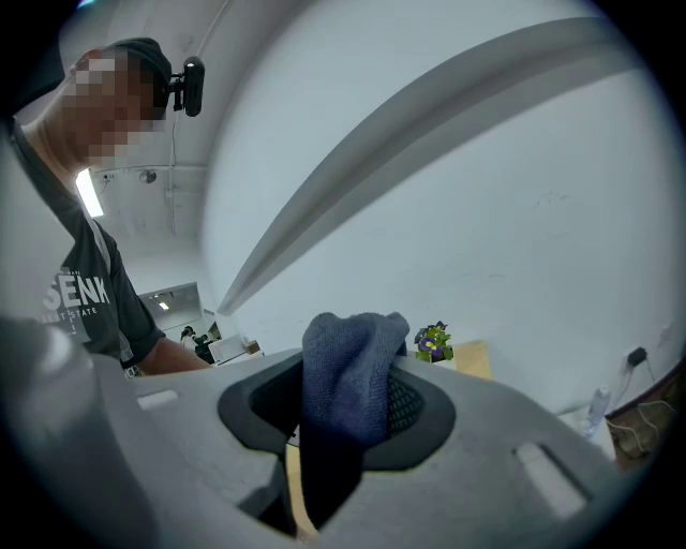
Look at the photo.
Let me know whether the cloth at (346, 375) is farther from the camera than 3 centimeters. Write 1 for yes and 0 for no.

1

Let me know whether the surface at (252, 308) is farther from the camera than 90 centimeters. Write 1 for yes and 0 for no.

1

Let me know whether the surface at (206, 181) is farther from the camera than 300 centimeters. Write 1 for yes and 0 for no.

0

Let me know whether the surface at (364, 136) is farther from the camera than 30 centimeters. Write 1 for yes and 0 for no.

1

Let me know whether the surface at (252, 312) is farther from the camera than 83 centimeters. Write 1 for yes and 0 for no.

1

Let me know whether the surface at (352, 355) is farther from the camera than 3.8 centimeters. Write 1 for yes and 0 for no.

1

